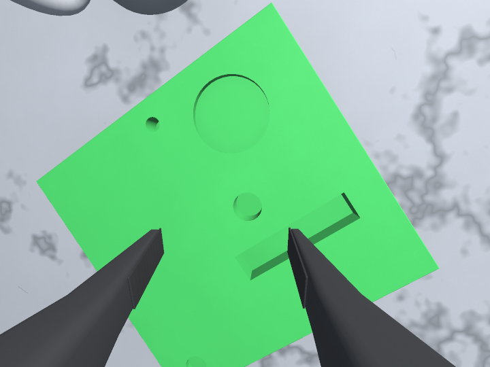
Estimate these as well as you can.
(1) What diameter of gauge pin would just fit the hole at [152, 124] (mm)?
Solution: 9
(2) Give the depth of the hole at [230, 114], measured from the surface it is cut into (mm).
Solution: 4
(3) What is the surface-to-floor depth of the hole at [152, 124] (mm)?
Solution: 14
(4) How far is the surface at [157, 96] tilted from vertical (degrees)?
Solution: 90
